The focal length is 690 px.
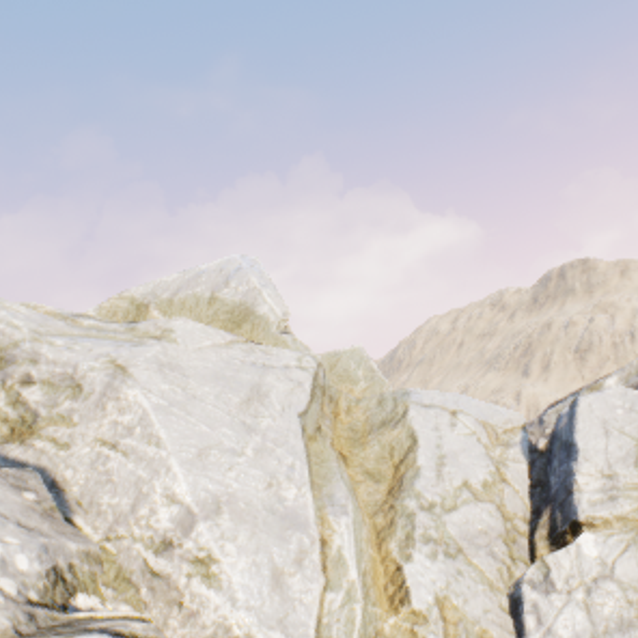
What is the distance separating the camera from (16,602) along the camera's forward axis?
9.51 meters

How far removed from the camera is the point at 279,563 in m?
10.6

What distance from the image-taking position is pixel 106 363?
1289cm

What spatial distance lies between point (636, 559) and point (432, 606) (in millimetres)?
3409

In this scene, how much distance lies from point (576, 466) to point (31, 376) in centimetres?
991

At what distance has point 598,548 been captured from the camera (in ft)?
38.5

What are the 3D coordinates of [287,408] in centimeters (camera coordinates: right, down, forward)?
(-48, 158, 1369)

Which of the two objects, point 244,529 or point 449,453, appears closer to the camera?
point 244,529

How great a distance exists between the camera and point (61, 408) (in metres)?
12.5

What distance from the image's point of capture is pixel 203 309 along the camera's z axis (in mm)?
16428

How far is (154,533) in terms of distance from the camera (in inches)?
421

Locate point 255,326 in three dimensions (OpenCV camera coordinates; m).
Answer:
(-1.30, 0.06, 16.04)

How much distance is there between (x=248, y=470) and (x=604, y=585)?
594cm

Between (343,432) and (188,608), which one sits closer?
(188,608)

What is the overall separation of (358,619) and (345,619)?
208 millimetres

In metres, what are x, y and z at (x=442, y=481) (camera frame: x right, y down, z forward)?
(2.51, 3.07, 13.91)

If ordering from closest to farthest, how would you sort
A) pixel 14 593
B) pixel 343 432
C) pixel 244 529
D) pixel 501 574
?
pixel 14 593, pixel 244 529, pixel 501 574, pixel 343 432

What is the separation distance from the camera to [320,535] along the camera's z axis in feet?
37.4

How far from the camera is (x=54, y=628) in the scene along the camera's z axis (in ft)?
30.9

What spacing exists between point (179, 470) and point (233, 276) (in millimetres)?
6579

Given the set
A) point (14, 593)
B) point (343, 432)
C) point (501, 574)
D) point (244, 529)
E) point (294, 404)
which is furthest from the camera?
point (343, 432)

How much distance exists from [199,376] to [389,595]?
493cm

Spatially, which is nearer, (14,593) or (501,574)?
(14,593)
